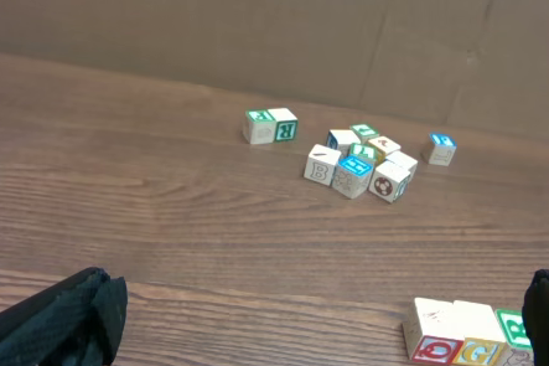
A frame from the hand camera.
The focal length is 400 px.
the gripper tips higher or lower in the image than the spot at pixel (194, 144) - lower
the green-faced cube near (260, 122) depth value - 476mm
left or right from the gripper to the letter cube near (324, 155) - right
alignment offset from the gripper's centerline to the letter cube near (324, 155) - right 15mm / down 125mm
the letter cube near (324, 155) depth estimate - 435mm
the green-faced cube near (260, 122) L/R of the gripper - left
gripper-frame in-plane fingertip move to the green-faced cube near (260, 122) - left 59mm / down 108mm
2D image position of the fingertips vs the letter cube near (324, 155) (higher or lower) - lower
